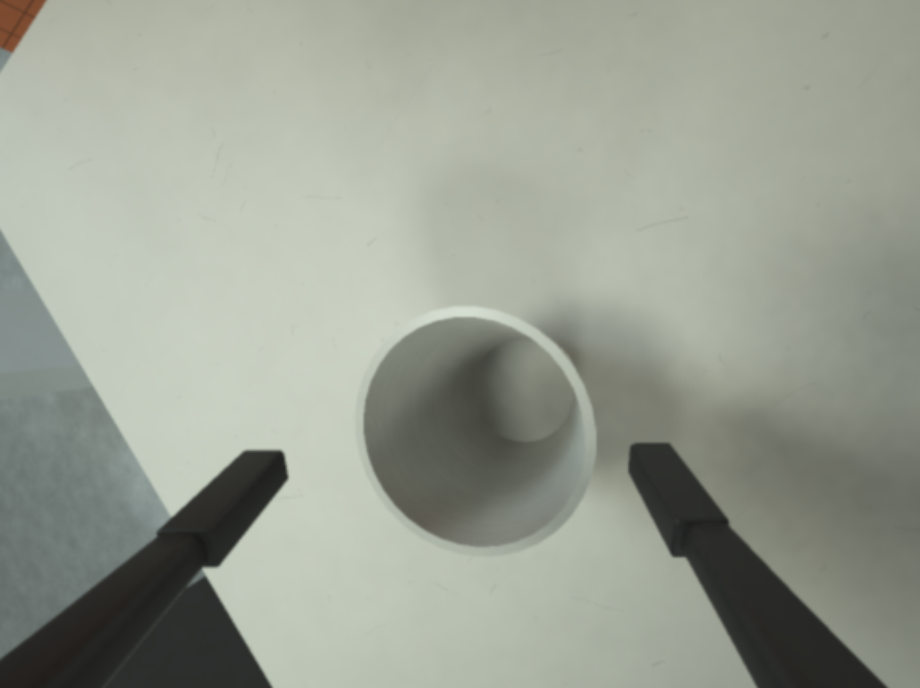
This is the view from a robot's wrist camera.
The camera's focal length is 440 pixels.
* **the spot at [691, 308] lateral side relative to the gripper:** right
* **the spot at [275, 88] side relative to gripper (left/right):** left
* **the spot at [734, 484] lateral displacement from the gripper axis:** 10.7 centimeters to the right
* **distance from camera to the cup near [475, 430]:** 19.4 centimeters
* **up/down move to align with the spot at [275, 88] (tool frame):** 12.0 centimeters up
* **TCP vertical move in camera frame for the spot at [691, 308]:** up
